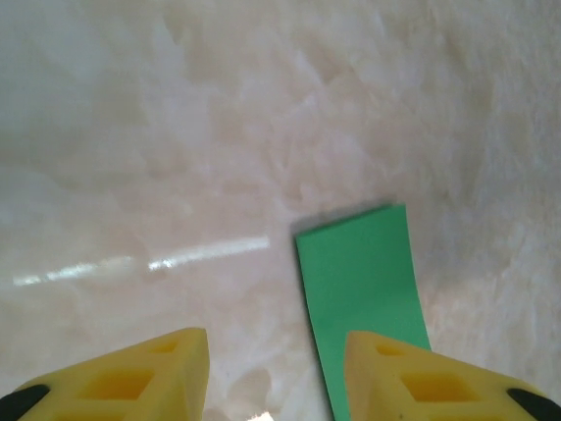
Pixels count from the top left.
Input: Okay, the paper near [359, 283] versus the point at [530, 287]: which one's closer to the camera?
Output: the paper near [359, 283]
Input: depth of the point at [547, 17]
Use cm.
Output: approximately 48.5 cm
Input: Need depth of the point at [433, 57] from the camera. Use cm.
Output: approximately 31.3 cm
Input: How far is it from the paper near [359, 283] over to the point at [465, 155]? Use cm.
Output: approximately 17.1 cm
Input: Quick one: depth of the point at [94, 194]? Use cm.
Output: approximately 15.3 cm
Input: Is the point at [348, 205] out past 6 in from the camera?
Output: yes
